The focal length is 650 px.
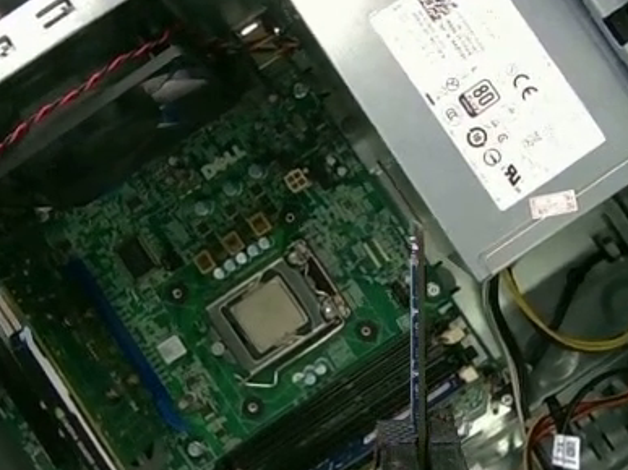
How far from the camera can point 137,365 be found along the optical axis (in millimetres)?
355

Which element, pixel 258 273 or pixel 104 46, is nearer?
pixel 104 46

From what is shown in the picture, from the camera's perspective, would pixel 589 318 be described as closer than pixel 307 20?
No

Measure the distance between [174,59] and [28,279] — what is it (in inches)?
6.05

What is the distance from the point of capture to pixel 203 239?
36.2 cm

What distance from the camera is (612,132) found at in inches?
7.95

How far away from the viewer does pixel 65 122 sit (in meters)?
0.219

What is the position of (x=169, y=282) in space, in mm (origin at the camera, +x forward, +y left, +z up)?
(365, 78, -26)

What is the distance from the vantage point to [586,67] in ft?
0.662

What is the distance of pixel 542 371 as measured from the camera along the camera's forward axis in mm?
353

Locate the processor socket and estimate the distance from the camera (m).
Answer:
[270,316], 0.354 m

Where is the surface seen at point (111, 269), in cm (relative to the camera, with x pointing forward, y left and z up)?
(36.8, 11.0, -1.9)

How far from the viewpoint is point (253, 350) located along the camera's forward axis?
1.167 ft

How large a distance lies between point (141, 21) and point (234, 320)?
0.181 m

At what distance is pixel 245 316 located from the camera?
355mm

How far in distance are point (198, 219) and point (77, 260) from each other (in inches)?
2.78

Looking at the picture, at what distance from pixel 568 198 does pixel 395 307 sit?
161 mm

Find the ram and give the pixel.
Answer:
[416, 336]

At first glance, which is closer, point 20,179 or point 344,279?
point 20,179
